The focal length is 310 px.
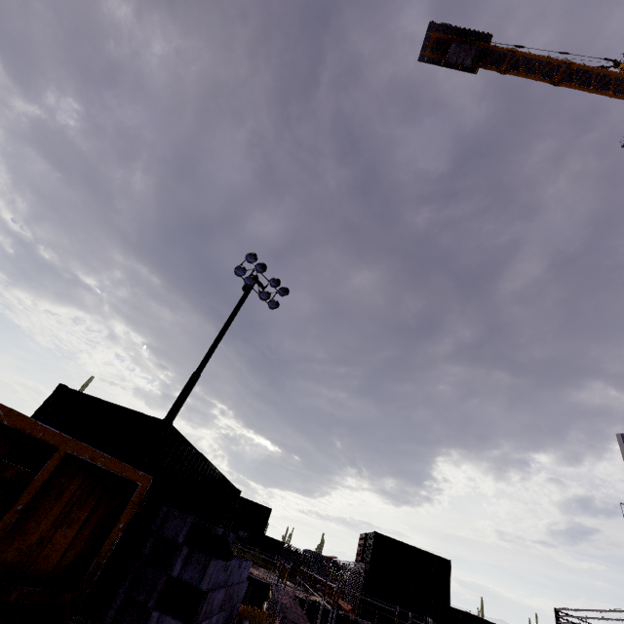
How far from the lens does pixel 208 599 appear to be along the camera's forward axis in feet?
15.3

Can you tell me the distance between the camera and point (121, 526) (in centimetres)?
312

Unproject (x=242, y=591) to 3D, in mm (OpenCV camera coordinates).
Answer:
(-1626, 6515, 7277)

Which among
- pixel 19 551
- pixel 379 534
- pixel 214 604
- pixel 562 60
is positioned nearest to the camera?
pixel 19 551

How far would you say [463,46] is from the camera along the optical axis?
3200 centimetres

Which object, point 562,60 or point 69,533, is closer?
point 69,533

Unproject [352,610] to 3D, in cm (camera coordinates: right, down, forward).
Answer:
(237, 1754, 1831)

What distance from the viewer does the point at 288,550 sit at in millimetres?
36469

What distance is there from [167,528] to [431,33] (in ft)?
150

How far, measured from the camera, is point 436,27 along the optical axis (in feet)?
108

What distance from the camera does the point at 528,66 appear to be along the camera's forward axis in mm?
32594

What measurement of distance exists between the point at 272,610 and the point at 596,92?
50265 mm

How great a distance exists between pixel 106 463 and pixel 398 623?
27.5 m

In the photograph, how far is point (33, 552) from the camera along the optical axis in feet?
8.45

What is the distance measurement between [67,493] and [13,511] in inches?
15.7

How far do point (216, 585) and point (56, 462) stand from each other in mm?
4068

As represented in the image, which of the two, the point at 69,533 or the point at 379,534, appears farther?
the point at 379,534

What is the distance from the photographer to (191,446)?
6324 mm

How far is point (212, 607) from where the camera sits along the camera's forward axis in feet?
16.4

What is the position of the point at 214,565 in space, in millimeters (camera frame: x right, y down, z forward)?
(-1470, 3848, 4727)

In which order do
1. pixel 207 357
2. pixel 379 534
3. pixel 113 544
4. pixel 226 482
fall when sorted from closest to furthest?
pixel 113 544, pixel 226 482, pixel 207 357, pixel 379 534

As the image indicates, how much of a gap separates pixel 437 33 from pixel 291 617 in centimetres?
4792
